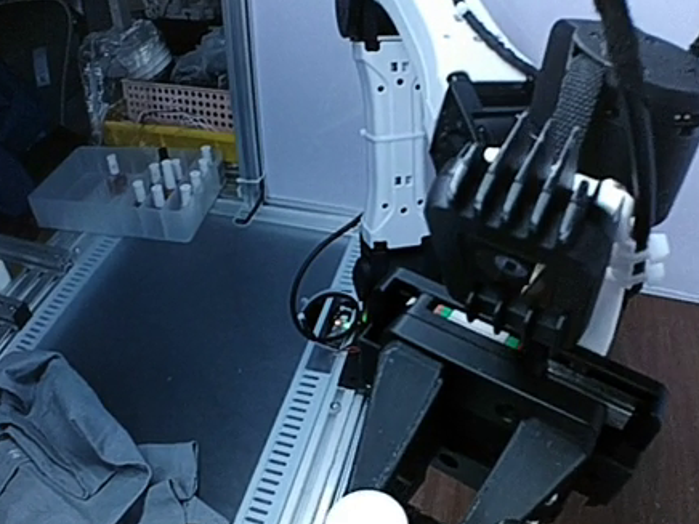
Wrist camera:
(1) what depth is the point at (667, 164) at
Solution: 159 mm.
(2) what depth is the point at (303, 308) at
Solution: 668 mm.
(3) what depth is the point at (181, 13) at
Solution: 1099 mm.
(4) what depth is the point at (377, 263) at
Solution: 524 mm.
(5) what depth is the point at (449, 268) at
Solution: 119 mm.
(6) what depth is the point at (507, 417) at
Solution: 149 mm.
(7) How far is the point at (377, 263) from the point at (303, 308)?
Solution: Close to 176 mm.
